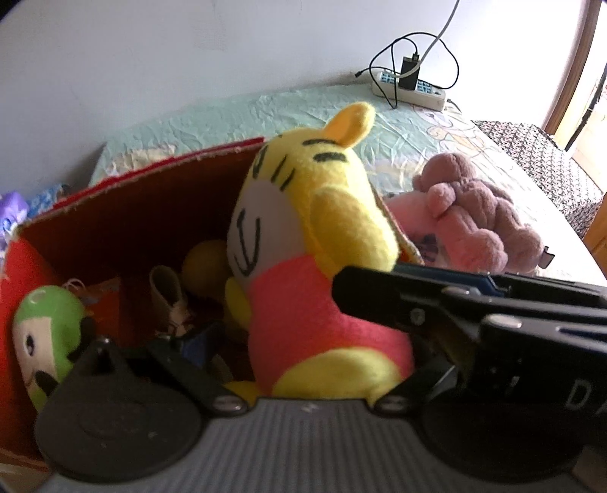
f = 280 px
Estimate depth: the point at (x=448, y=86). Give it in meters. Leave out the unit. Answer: 0.536
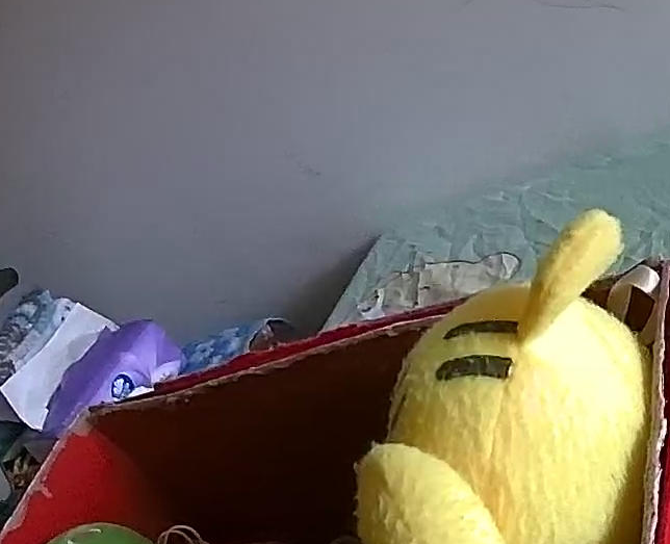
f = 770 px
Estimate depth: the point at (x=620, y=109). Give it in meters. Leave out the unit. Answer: 0.551
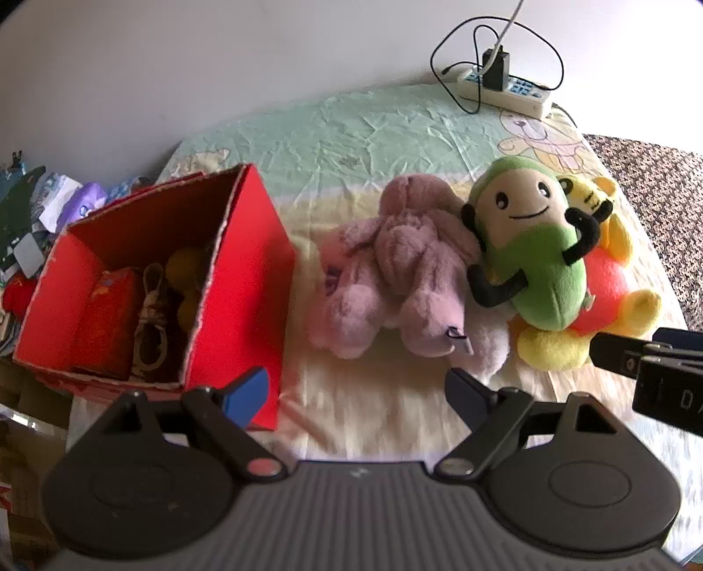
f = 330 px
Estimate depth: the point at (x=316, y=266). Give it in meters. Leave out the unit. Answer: 0.337
